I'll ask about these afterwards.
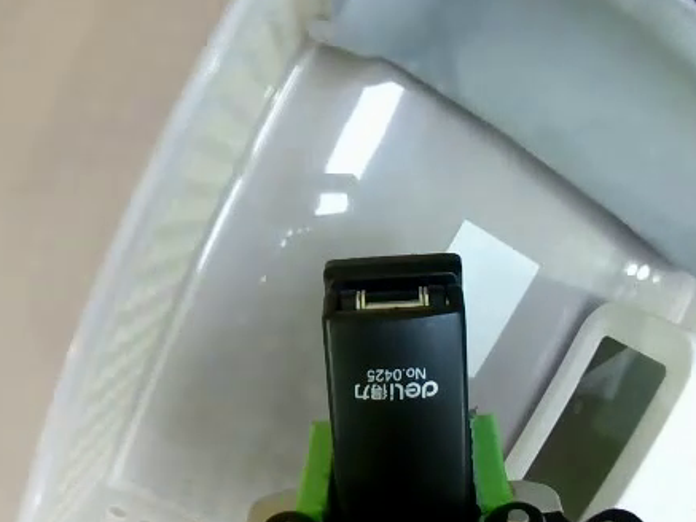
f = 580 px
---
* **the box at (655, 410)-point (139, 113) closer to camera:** The box at (655, 410).
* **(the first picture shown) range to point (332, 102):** 20 centimeters.
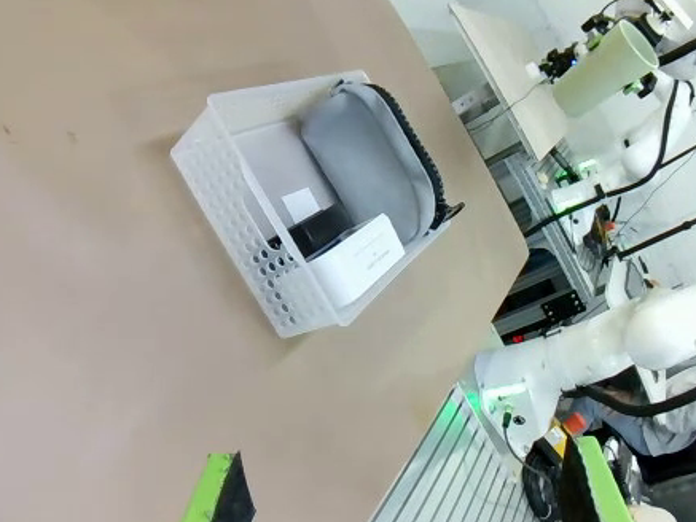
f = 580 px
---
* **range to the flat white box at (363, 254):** 52 centimeters.
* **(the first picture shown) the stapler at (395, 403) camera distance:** 10 centimeters.
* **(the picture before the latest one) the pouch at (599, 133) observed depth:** 16 centimeters.
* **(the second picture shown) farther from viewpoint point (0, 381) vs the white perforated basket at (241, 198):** The white perforated basket at (241, 198).
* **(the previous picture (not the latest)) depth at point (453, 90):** 19 centimeters.
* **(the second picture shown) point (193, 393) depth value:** 41 centimeters.
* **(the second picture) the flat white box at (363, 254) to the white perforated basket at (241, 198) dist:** 12 centimeters.
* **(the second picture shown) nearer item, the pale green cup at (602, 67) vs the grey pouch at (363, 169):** The grey pouch.
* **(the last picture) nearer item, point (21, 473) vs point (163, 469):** Point (21, 473).
